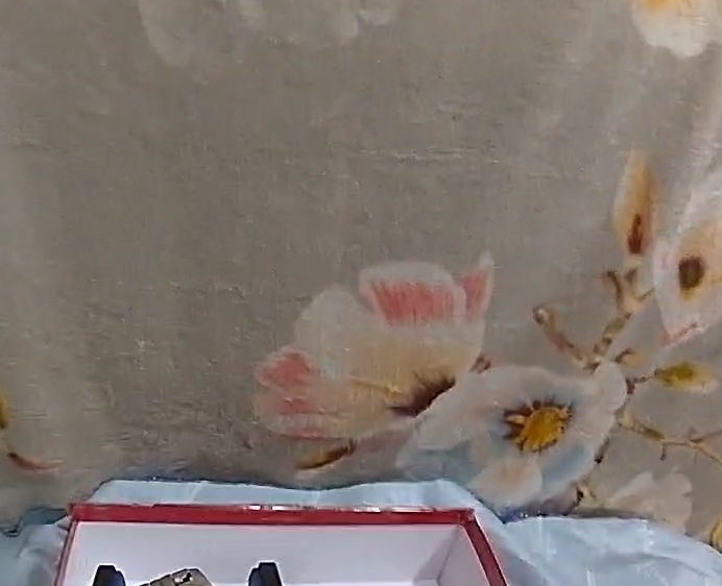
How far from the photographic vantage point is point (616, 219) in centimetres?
47.3

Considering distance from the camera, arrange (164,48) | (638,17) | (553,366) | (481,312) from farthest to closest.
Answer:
(553,366) > (481,312) > (638,17) > (164,48)

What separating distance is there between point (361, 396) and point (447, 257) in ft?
0.451

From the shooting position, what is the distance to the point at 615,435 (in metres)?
0.598

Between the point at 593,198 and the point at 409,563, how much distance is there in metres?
0.335

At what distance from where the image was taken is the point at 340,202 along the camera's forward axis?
0.429 metres

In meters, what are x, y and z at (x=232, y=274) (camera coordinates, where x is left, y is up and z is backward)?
(0.089, 0.013, -0.442)

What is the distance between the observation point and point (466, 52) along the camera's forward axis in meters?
0.393

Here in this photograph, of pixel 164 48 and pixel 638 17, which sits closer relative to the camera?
pixel 164 48

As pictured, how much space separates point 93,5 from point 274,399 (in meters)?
0.325

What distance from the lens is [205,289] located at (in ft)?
1.460

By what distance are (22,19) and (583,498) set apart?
2.178 ft

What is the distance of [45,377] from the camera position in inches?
17.55

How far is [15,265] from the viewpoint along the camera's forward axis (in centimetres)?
39.9

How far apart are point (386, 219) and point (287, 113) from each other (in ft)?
0.326

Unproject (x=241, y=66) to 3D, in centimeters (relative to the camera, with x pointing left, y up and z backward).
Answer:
(6.5, 14.0, -37.3)

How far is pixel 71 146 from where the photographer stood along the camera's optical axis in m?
0.374

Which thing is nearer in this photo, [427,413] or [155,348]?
[155,348]

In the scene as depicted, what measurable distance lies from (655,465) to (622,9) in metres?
0.449

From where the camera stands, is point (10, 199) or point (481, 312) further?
point (481, 312)

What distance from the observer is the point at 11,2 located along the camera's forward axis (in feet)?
1.055

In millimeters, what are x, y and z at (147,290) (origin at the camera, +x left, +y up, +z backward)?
(149, 4, -436)

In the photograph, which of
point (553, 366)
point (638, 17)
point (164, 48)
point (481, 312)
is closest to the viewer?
point (164, 48)
